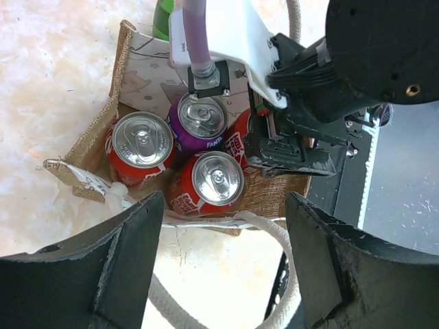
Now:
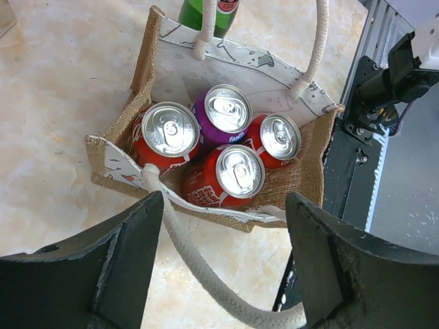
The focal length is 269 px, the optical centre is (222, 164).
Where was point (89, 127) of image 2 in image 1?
[68, 140]
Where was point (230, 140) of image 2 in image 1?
[208, 145]
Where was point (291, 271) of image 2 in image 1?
[284, 271]
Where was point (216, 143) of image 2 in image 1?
[194, 150]
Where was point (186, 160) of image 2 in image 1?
[161, 169]
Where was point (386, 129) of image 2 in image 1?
[376, 120]
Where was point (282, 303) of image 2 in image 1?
[276, 303]
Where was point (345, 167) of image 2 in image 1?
[335, 161]
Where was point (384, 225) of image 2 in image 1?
[378, 218]
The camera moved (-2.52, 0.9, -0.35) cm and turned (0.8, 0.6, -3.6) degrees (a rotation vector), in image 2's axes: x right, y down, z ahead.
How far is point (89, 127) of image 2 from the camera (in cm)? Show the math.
In image 1: (68, 140)
Lens distortion: small
Corrected for the turn = (68, 140) rotated by (-0.8, -0.6, 3.6) degrees = (66, 134)
Parallax in x = 66 − 89 = -23 px
Pixels from centre = 66 − 222 = -156 px
Depth = (focal length × move right − pixels from centre × move ahead) ÷ parallax = (269 × (-2.52) − (-156) × (-0.35)) ÷ (-23) = (-677.88 − 54.6) ÷ (-23) = -732.48 ÷ (-23) = 31.8 cm
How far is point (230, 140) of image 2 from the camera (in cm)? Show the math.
In image 1: (208, 145)
Lens distortion: small
Corrected for the turn = (208, 145) rotated by (-0.8, -0.6, 3.6) degrees = (206, 148)
Parallax in x = 206 − 230 = -24 px
Pixels from centre = 206 − 222 = -16 px
Depth = (focal length × move right − pixels from centre × move ahead) ÷ parallax = (269 × (-2.52) − (-16) × (-0.35)) ÷ (-24) = (-677.88 − 5.6) ÷ (-24) = -683.48 ÷ (-24) = 28.5 cm
